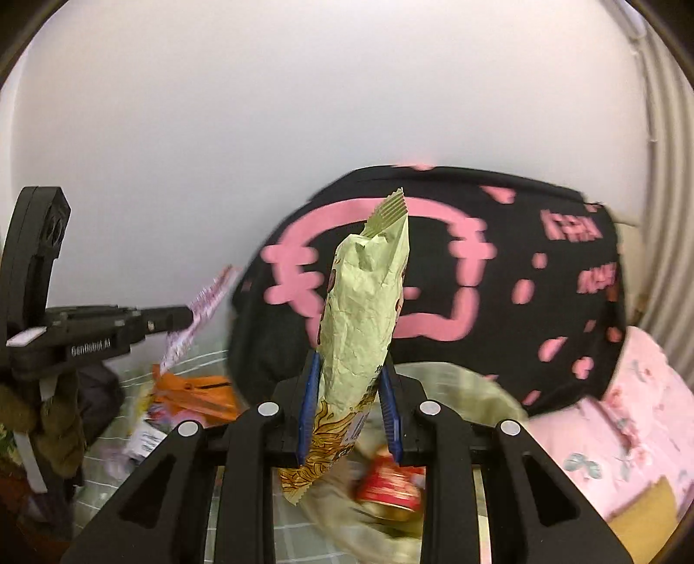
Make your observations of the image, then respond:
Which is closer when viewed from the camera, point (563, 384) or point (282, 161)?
point (282, 161)

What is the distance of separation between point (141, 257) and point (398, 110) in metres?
0.47

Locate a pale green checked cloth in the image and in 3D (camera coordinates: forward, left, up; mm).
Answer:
(191, 365), at (402, 273, -128)

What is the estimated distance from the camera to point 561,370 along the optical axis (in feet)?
1.68

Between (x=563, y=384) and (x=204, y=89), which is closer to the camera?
(x=204, y=89)

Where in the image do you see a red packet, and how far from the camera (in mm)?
(391, 486), 200 mm

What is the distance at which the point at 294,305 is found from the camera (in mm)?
359

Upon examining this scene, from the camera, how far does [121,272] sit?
0.33 meters

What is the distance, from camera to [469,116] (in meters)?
0.36

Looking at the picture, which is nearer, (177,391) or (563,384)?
(177,391)

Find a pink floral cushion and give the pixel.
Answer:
(616,425)

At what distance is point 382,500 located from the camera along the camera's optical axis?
19.0cm

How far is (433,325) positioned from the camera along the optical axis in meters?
0.34

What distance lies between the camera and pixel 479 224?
0.35 m

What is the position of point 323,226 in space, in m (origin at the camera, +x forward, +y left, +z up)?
(0.346, 0.031, 0.086)

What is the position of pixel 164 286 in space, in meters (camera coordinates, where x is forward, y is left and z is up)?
(0.370, 0.302, 0.009)

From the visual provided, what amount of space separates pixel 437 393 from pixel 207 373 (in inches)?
13.71

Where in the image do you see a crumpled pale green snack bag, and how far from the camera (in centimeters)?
[365,321], 10.8 centimeters

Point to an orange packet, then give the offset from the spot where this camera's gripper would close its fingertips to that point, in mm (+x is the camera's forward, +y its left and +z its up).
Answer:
(195, 395), offset (155, 193, -95)

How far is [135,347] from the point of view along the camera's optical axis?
401 millimetres

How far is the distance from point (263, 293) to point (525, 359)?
19.35 inches

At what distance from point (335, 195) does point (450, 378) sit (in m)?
0.27
